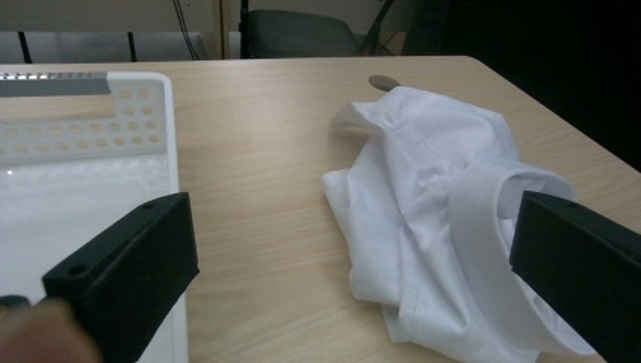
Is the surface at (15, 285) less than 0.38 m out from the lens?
yes
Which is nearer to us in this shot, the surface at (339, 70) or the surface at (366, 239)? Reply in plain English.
The surface at (366, 239).
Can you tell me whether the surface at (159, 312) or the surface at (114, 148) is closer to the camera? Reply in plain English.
Closer: the surface at (159, 312)
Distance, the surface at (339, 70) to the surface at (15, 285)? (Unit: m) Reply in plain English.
Approximately 0.426 m.
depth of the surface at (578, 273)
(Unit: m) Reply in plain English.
0.071 m or so.
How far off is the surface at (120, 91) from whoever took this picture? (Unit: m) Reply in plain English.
Around 0.265 m.
